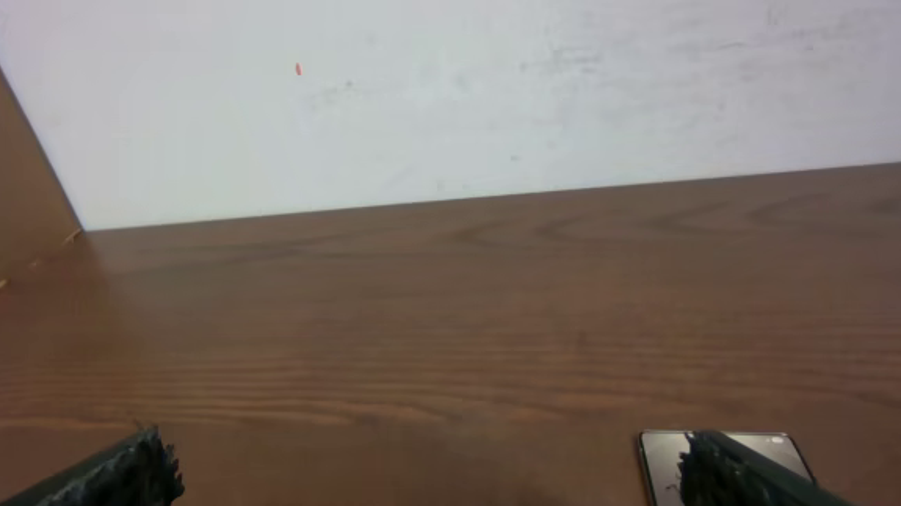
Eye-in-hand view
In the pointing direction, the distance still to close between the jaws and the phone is 14.0 centimetres.
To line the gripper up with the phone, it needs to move 13.4 centimetres right.
